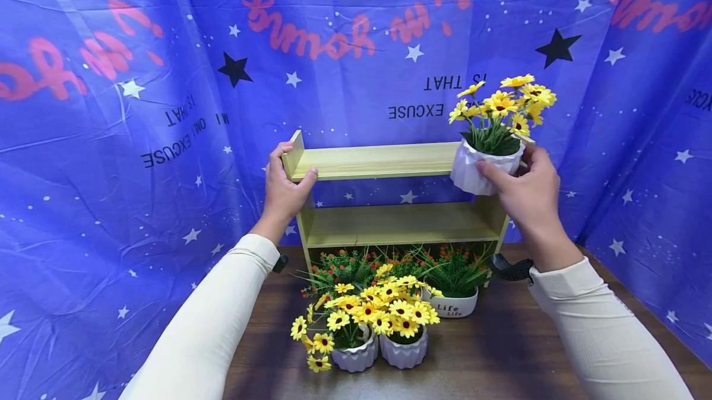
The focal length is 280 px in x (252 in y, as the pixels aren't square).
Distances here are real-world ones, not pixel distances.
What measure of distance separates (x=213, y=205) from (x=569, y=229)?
934 mm

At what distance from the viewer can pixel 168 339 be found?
27.1 cm

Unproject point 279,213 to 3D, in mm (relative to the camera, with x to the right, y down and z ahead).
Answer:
(-121, 24, 438)

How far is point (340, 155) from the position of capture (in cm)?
55.1

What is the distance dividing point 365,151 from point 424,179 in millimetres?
202

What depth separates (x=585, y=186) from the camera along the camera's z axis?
67.3 centimetres

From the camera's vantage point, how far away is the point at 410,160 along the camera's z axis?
0.498 metres

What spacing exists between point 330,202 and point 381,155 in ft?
0.821

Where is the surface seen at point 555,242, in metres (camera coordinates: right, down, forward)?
(0.235, 0.055, 0.328)

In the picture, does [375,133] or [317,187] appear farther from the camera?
[317,187]

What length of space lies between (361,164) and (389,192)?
0.205 meters

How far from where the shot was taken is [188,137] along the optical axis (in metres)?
0.533

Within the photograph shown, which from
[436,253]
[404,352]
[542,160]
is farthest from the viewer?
[436,253]

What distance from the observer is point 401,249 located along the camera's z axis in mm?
603

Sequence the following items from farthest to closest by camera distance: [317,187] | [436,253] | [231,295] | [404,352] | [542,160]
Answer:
[317,187]
[436,253]
[404,352]
[542,160]
[231,295]

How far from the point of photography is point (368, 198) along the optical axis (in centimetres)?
71.0

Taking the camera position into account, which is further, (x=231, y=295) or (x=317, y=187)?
(x=317, y=187)

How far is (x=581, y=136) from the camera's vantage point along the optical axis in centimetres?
60.7

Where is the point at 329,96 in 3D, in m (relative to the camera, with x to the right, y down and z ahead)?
(-0.052, -0.229, 0.552)

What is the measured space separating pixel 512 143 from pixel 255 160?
1.757ft

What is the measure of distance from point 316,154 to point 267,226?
8.48 inches

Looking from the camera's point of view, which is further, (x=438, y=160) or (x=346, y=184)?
(x=346, y=184)

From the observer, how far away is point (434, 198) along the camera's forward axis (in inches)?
27.85
